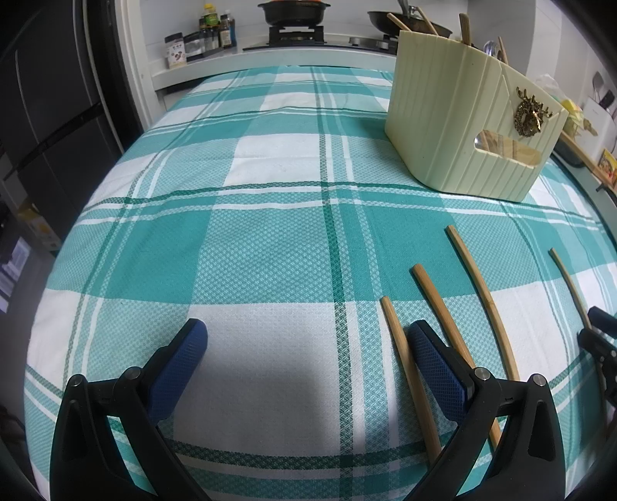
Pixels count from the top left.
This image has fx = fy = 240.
What's the camera depth reading for the spot at (x=338, y=273)?
a. 0.128 m
b. 0.197 m
a. 0.128 m
Depth to the spot at (x=171, y=206), please.
a. 0.099 m
b. 0.160 m
b. 0.160 m
Give the depth of the spot at (x=120, y=355) relative to the camera.
a. 0.186 m
b. 0.368 m
c. 0.727 m
d. 0.094 m
d. 0.094 m
distance camera the spot at (x=433, y=199)
a. 0.167 m
b. 0.290 m
a. 0.167 m
Need to know if the spot at (x=169, y=337) is further from the camera than the spot at (x=195, y=160).
a. No
b. Yes
a. No
If I drew a straight line from the spot at (x=169, y=337) to the spot at (x=195, y=160), how long would it be?
a. 0.253 m
b. 0.166 m
c. 0.108 m
b. 0.166 m
In this picture, how far from the camera is the spot at (x=189, y=131)?
a. 0.470 m
b. 0.242 m
b. 0.242 m
